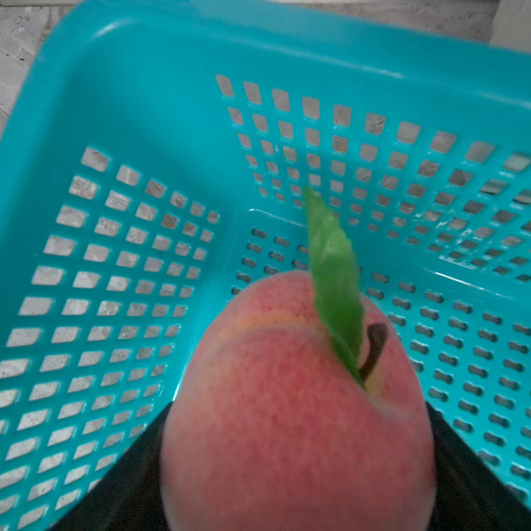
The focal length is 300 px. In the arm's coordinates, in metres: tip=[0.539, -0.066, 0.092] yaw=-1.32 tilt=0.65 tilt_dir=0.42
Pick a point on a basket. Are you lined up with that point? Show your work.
Basket: at (102, 105)
Going straight down, the gripper lands at: (300, 419)
Offset right in the image ≈ -0.066 m
Offset up in the image ≈ 0.098 m
Image right, in the arm's axes = (cos(yaw), sin(yaw)) = (cos(-1.32), sin(-1.32)) = (0.248, -0.969)
Image up, in the arm's axes = (-sin(yaw), cos(yaw)) = (0.969, 0.248)
Move = offset right * image right + offset up * image up = -0.066 * (0.248, -0.969) + 0.098 * (0.969, 0.248) = (0.079, 0.088) m
Goal = tip + move = (0.539, -0.066) + (0.079, 0.088) = (0.618, 0.022) m
Distance to move = sqrt(0.079^2 + 0.088^2) = 0.118 m
Lined up (within 0.02 m)? 0.118 >= 0.02, so no
